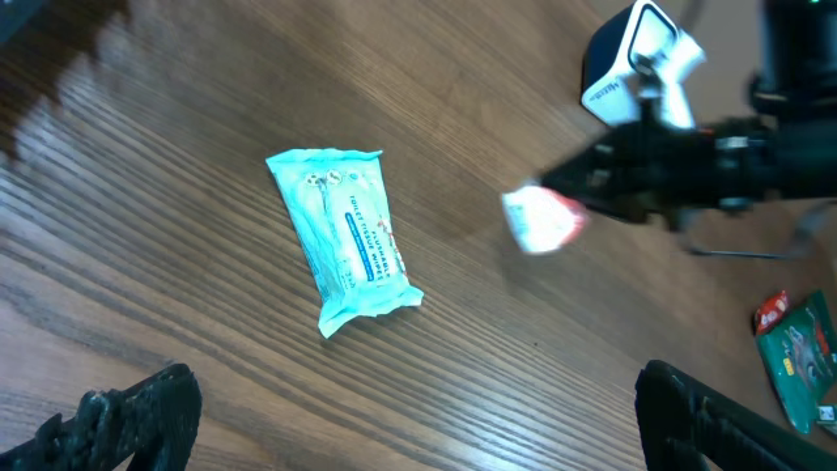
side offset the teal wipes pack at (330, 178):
left 0.060 m
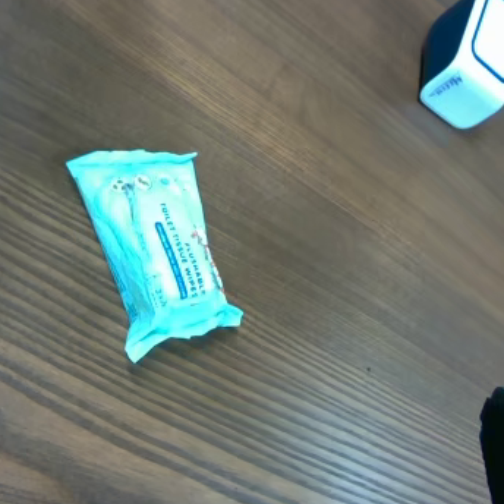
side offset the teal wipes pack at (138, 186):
left 0.059 m
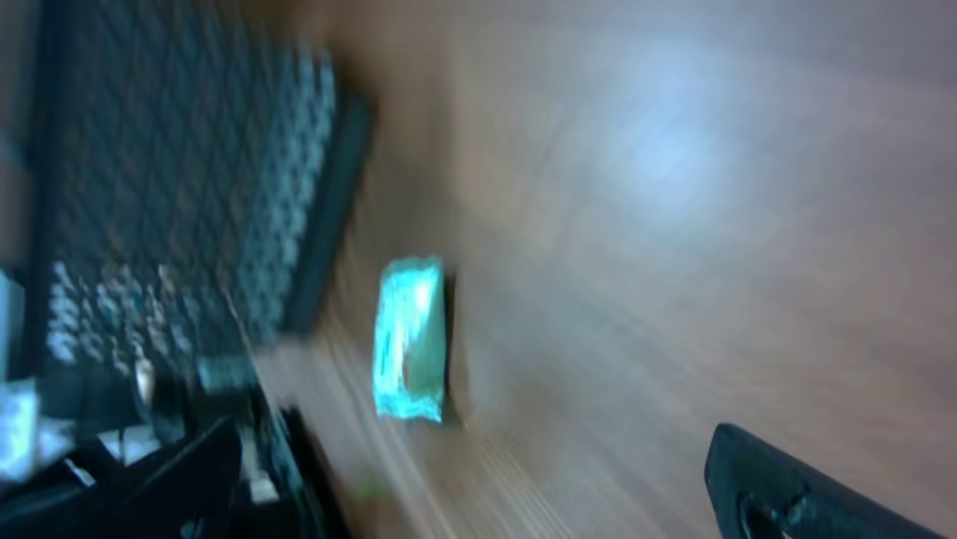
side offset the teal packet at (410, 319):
left 0.052 m
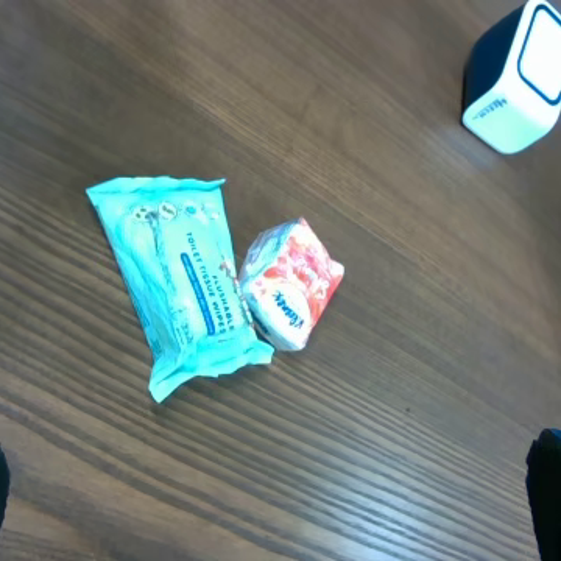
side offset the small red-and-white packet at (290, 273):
right 0.013 m
